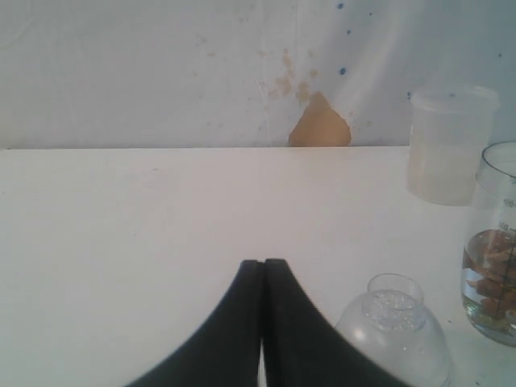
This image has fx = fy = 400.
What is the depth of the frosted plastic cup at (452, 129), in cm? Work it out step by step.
True size ≈ 15.0 cm
Edge pixels: (449, 204), (455, 86)
Apparent size = √((455 − 449)² + (204 − 86)²) = 118 px
Depth = focal length × true size ÷ apparent size = 400 × 15.0 ÷ 118 = 50.8 cm
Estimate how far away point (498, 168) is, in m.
0.316
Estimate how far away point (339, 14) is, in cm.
60.0
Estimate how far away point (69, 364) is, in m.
0.327
